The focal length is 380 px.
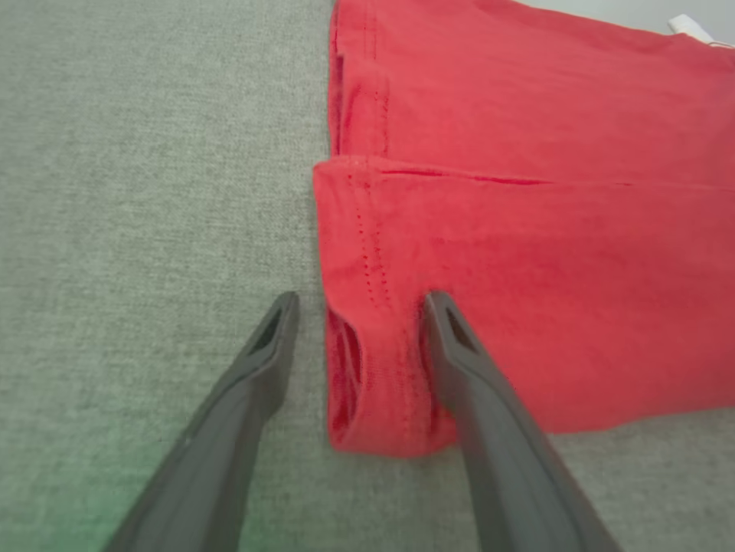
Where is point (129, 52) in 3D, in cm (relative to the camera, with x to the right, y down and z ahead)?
(-9.3, -8.8, 14.4)

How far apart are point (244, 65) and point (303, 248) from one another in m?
0.091

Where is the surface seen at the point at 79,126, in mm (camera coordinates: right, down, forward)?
(-95, -49, 119)

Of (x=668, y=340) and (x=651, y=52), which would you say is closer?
(x=668, y=340)

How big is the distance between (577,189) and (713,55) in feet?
0.701

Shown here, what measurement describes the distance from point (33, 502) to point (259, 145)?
0.113 metres

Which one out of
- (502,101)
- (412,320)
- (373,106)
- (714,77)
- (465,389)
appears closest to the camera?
(465,389)

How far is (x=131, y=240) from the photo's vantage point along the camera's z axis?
0.102m

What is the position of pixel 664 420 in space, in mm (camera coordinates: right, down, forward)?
(88, 43, 108)

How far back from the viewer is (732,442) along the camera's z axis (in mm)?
106

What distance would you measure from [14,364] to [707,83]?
1.147 ft

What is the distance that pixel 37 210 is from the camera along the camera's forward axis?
0.102 meters

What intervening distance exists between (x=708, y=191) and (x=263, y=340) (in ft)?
0.598

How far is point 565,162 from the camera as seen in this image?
157mm

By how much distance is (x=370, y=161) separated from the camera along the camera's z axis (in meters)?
0.128

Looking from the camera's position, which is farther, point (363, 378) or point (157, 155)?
point (157, 155)

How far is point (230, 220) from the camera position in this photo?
0.111 meters

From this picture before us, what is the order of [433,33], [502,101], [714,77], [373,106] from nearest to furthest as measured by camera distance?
[373,106] < [502,101] < [433,33] < [714,77]

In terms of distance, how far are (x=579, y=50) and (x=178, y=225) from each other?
240 mm

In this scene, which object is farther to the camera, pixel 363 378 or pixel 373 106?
pixel 373 106

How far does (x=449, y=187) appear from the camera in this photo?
0.428 ft

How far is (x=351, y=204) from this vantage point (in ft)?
0.384

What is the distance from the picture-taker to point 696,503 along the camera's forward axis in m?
0.096
